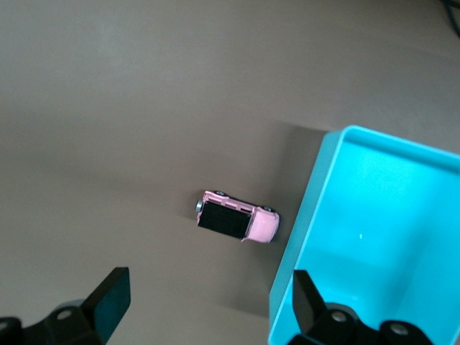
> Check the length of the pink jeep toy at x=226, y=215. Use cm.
12.9
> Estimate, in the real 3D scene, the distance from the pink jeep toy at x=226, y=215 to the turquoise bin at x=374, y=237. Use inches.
9.8
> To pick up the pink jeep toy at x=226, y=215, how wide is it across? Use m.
0.054
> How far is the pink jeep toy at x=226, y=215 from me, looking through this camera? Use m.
0.411
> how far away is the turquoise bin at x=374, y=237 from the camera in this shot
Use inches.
17.8
